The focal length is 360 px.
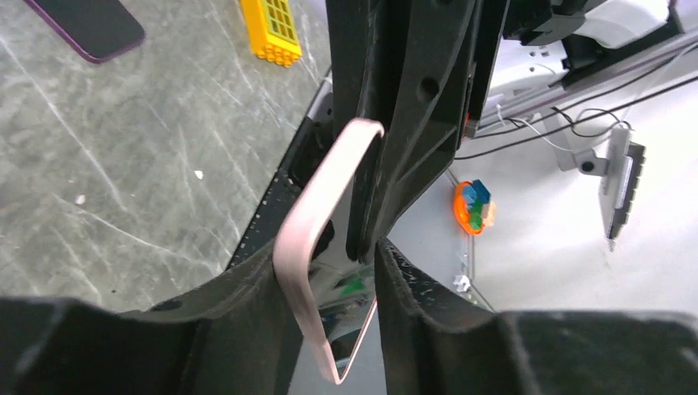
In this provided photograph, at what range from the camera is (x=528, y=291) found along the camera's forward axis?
4.822ft

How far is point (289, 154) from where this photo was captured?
0.469 meters

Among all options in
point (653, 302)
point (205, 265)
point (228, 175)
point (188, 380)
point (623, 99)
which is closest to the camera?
point (188, 380)

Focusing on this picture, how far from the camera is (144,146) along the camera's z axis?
0.322 m

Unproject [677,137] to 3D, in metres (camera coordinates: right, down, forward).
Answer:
(0.803, -0.153, 0.858)

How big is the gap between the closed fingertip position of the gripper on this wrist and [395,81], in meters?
0.075

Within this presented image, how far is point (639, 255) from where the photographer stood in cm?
118.8

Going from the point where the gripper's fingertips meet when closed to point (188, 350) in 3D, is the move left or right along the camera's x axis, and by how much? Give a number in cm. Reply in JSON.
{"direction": "left", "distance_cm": 1.7}

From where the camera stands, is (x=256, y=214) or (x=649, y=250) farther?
(x=649, y=250)

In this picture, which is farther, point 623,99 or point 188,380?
point 623,99

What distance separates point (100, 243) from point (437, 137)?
0.265 meters

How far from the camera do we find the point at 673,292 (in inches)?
50.26

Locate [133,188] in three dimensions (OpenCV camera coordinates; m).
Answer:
(-0.185, -0.009, 0.304)

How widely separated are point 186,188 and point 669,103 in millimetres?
1018

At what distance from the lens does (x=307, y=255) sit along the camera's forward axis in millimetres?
106

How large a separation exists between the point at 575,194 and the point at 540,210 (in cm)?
11.1

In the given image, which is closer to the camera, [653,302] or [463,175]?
[463,175]

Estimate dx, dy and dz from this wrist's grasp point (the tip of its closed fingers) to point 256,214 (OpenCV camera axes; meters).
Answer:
(-0.097, -0.001, 0.252)

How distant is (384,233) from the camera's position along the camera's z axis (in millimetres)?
171

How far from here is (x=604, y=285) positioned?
133.8 cm

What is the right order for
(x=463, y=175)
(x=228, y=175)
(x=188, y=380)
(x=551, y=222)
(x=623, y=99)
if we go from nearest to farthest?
(x=188, y=380) → (x=228, y=175) → (x=623, y=99) → (x=463, y=175) → (x=551, y=222)

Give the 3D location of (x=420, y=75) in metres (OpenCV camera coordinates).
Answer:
(0.027, -0.047, 0.133)

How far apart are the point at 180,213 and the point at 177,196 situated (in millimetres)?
17

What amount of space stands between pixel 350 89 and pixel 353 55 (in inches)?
0.52

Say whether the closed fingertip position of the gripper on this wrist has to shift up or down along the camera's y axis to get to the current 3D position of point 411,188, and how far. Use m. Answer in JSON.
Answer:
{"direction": "up", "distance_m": 0.023}

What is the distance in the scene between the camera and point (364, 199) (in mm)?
152

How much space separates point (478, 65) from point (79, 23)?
338 mm
